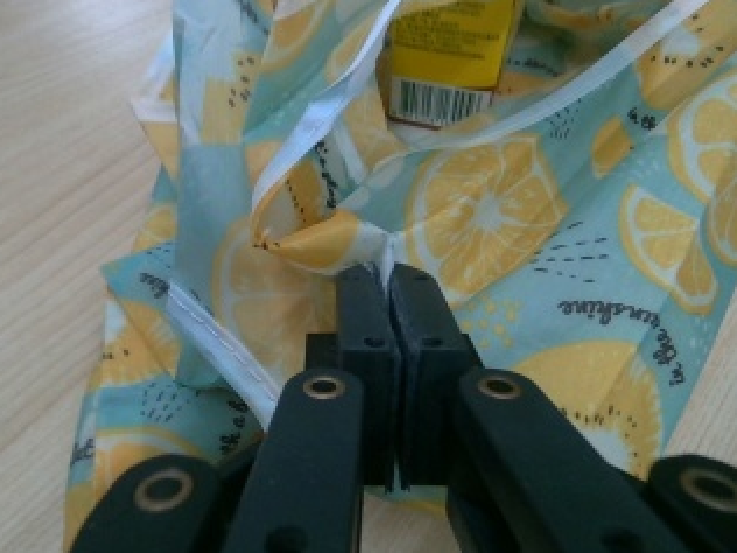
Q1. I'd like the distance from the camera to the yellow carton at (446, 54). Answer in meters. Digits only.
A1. 0.186

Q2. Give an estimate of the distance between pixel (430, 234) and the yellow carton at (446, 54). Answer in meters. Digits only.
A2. 0.073

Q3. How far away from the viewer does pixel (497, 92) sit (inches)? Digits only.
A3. 8.1

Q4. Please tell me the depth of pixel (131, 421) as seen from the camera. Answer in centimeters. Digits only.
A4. 11.6

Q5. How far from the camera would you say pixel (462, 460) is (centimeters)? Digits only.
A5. 7.5

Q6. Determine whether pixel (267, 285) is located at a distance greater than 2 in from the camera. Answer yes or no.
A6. yes

